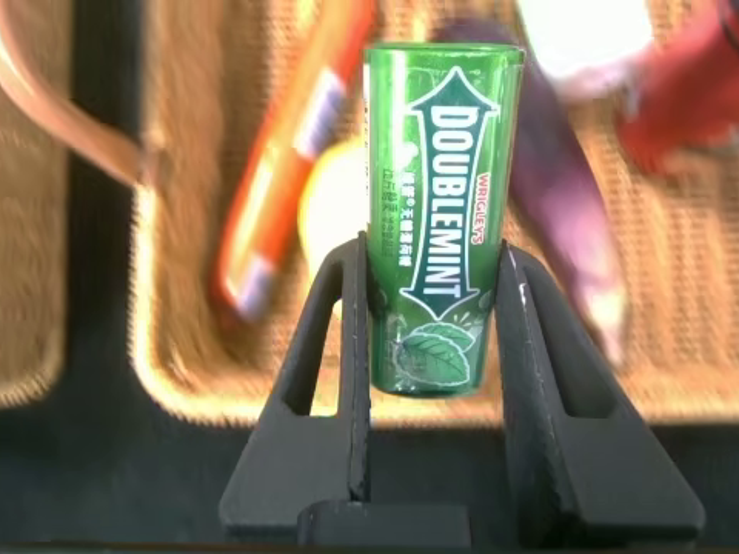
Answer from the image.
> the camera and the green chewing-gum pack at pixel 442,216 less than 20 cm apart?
yep
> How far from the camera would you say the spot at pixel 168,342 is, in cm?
19.8
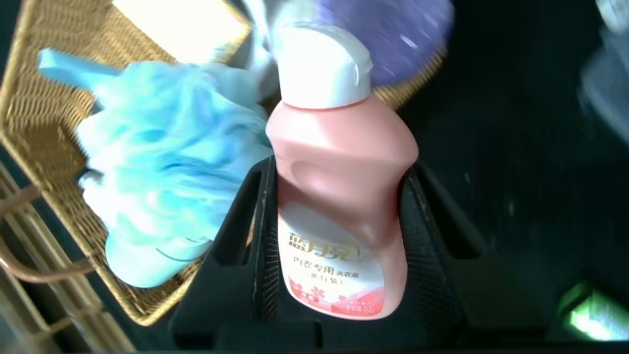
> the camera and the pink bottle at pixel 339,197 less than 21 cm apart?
yep
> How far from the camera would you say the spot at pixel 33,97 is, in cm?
36.7
